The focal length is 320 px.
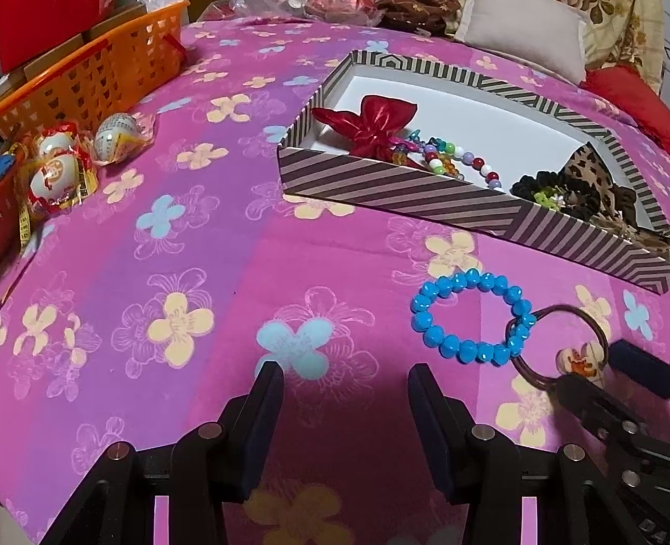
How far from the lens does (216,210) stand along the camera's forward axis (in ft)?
0.650

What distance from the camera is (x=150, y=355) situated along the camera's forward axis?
0.461 feet

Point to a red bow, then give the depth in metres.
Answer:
[375,122], 0.220 metres

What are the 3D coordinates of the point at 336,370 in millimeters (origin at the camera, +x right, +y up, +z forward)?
(1, -44, 140)

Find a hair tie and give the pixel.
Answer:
(580, 320)

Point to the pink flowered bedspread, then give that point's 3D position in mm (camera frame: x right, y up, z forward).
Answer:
(141, 247), at (-126, 18, 181)

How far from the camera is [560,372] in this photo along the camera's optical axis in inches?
5.37

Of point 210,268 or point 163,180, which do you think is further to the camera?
point 163,180

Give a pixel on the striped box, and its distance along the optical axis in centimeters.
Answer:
(401, 200), 18.6 centimeters

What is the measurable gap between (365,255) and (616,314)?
0.601ft

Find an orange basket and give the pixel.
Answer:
[104, 75]

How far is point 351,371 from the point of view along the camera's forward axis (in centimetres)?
14.0

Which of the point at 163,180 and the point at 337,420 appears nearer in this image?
the point at 337,420

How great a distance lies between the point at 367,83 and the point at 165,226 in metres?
0.261

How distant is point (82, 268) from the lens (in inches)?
6.77

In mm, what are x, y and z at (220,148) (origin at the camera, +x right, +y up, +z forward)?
(-96, 104, 241)

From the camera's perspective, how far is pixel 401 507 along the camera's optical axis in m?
0.104

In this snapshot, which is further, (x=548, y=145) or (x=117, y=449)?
(x=548, y=145)

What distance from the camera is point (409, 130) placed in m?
0.254

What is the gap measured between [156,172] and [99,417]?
7.55 inches

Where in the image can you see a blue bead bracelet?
[471, 320]

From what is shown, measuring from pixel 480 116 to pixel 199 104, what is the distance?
0.297 meters

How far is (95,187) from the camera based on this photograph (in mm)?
219
